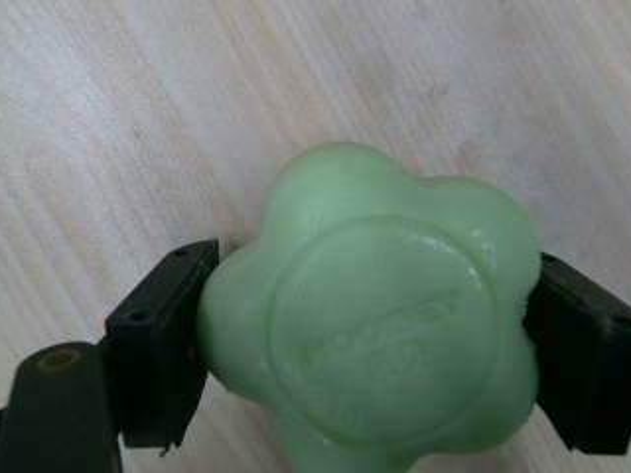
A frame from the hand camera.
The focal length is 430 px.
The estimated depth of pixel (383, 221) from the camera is 6.3 cm.
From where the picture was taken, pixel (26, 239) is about 10.6 cm away.
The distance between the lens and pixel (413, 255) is 6.3 cm.
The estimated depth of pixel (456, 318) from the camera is 6.4 cm.
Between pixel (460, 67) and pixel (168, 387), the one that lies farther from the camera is pixel (460, 67).
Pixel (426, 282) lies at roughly 6.3 cm from the camera.
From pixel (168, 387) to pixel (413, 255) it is 4.4 cm.
